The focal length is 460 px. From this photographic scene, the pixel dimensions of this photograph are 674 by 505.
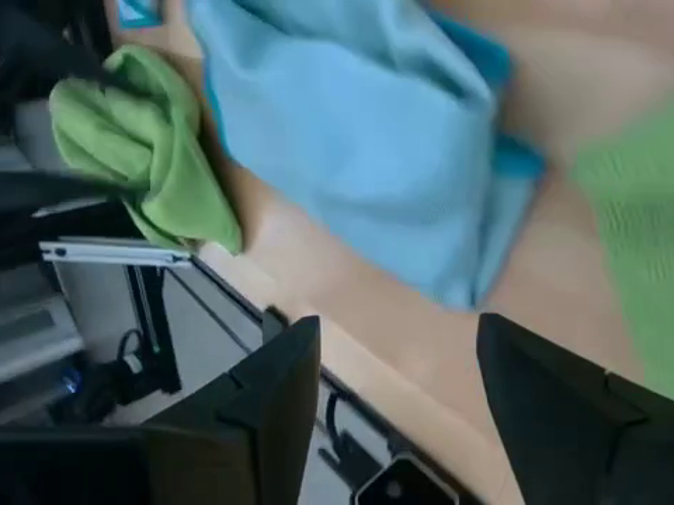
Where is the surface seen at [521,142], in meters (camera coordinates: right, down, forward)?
(0.066, -0.039, 0.160)

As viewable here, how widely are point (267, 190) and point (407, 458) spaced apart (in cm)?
18.7

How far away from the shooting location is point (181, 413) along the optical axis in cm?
6.2

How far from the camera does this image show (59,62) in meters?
0.167

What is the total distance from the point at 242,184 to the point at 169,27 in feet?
0.425

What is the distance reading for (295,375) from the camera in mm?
79

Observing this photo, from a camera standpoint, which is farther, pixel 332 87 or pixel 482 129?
pixel 332 87

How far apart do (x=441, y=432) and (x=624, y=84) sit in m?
0.189

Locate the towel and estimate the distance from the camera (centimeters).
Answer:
(353, 140), 17.1 centimeters

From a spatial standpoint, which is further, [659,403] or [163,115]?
[163,115]

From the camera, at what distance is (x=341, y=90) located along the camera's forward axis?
168 millimetres

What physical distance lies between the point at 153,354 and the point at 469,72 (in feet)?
1.998

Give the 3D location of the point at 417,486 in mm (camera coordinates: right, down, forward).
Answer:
(44, 126, 241)

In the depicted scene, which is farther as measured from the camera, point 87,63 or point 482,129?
point 87,63

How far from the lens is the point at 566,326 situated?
16.8 centimetres

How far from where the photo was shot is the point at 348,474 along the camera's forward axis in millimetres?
262

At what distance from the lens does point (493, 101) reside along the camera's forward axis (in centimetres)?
13.0

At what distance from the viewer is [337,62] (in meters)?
0.167
